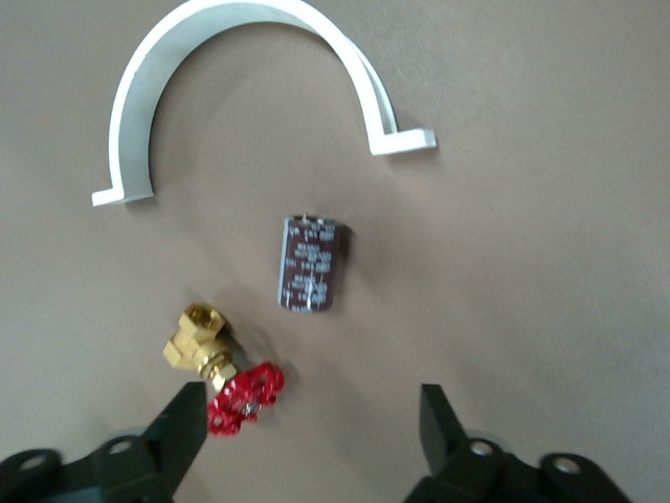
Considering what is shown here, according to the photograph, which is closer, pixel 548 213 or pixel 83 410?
pixel 548 213

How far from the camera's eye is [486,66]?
0.187 m

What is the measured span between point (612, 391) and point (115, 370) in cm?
31.4

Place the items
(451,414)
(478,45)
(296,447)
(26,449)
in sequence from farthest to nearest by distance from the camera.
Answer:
1. (26,449)
2. (296,447)
3. (478,45)
4. (451,414)

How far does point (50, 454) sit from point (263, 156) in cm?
16.9

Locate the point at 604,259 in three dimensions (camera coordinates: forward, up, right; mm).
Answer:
(186, -2, 123)

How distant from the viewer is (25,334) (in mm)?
319

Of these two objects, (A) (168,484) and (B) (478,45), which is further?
(B) (478,45)

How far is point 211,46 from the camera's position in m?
0.227

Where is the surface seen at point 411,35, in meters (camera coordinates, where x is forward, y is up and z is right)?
(0.194, 0.107, 0.035)

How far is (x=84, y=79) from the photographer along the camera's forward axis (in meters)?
0.258

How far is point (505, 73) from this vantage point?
7.29 inches

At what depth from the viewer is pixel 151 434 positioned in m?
0.117

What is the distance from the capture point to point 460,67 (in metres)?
0.191

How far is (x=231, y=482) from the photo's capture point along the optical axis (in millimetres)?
280

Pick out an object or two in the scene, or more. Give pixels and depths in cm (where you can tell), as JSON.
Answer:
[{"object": "white half-ring clamp", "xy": [235, 15]}, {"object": "red handle", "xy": [251, 392], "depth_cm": 21.2}]

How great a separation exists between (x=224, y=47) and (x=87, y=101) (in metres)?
0.107

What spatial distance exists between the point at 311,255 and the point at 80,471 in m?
0.124
